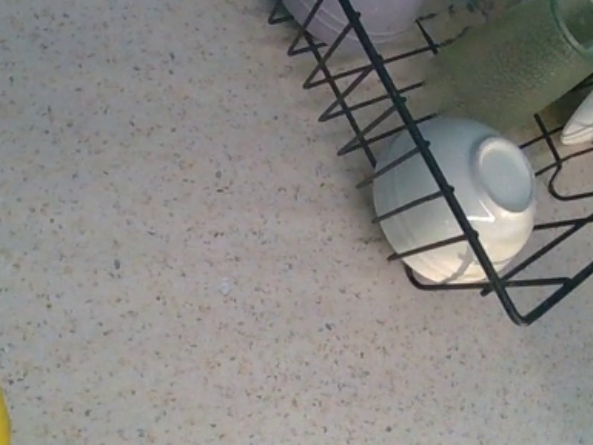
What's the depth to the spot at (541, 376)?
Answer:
~45.5 cm
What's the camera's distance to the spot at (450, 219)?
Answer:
~35.4 cm
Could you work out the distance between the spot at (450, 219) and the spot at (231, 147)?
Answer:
~14.4 cm
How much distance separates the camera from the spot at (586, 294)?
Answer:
~50.6 cm
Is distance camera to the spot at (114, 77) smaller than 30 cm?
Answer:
nope
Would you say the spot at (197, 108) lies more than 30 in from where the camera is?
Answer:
nope
